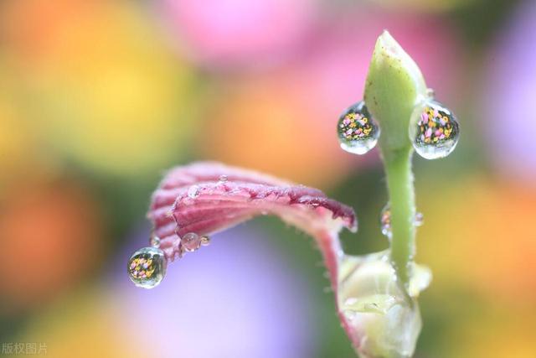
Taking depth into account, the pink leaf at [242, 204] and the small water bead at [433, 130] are one centimetre apart.
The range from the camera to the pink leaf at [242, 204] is five centimetres.
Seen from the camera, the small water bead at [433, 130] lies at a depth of five centimetres.
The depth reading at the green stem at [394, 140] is five centimetres.
